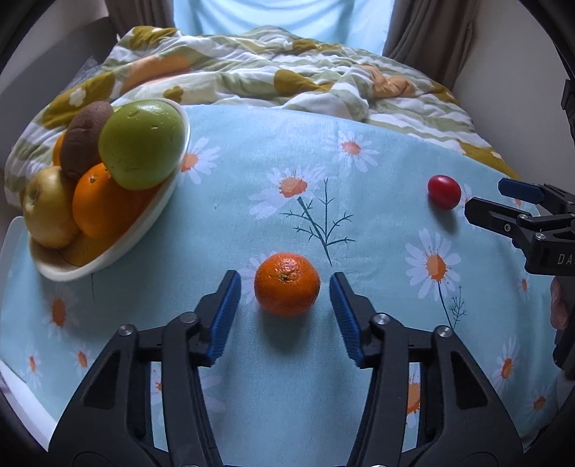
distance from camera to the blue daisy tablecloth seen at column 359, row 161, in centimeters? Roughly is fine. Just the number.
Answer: 19
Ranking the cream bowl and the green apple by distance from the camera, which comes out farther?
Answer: cream bowl
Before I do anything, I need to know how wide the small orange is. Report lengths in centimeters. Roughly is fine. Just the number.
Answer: 4
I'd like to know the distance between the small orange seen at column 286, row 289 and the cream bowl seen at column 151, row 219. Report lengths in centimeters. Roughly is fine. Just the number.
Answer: 9
